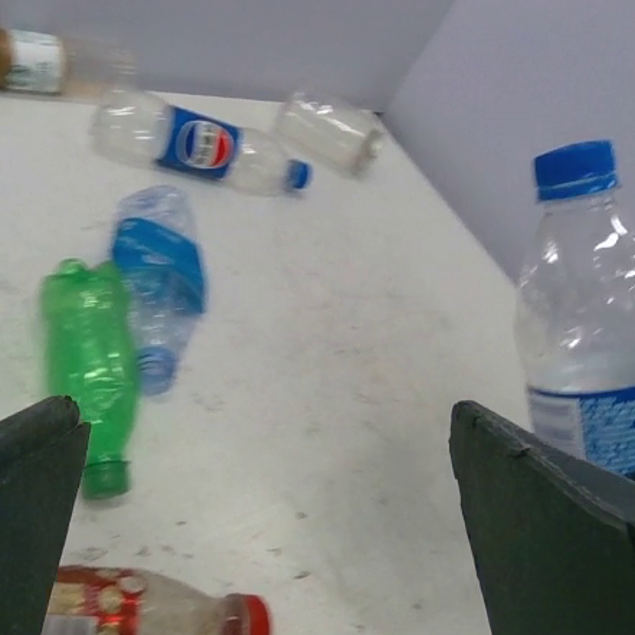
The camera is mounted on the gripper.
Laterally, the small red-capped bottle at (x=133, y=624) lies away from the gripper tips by 7.2 cm left.
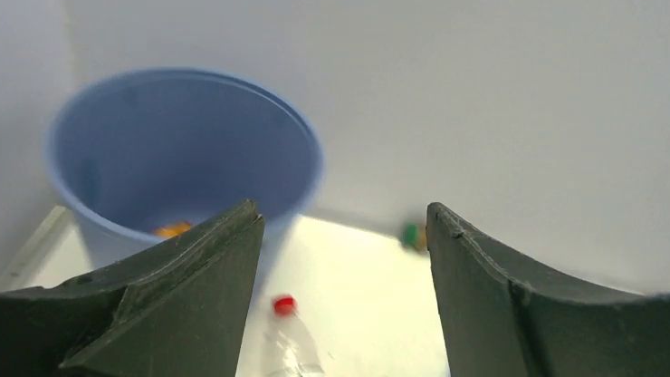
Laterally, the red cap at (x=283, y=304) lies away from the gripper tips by 9.2 cm left.
